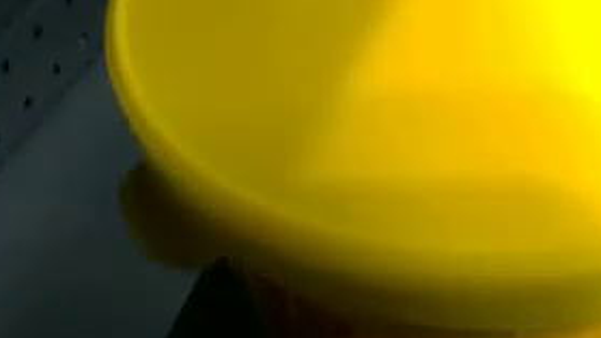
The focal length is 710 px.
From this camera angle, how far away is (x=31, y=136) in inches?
15.00

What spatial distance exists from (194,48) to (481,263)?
1.19 inches

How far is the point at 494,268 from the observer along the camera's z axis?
0.049 metres

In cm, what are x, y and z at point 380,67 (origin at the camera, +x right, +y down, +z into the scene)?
(0.7, -0.8, 5.8)

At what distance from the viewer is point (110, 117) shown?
382mm

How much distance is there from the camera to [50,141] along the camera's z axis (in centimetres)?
37.7

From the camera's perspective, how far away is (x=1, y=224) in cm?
34.4

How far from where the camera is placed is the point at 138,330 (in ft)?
0.975

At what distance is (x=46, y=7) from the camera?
0.377 m

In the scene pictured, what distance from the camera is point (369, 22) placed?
0.061 meters

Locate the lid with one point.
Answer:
[485, 50]

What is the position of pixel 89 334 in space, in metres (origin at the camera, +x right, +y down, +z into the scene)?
(-0.085, 0.069, 0.300)

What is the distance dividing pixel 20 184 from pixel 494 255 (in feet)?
1.129
